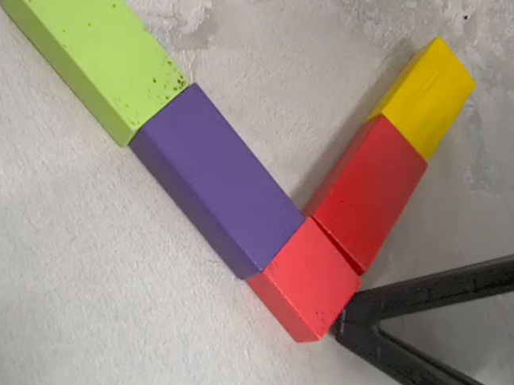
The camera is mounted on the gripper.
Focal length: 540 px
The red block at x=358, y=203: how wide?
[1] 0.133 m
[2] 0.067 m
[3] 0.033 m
3
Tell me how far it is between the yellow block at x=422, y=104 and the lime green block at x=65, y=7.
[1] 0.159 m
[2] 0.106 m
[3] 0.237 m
1
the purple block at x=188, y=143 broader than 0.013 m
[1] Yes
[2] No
1
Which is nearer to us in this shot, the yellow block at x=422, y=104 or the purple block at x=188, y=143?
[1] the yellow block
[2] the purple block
2
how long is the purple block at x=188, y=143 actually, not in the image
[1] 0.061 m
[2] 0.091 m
1
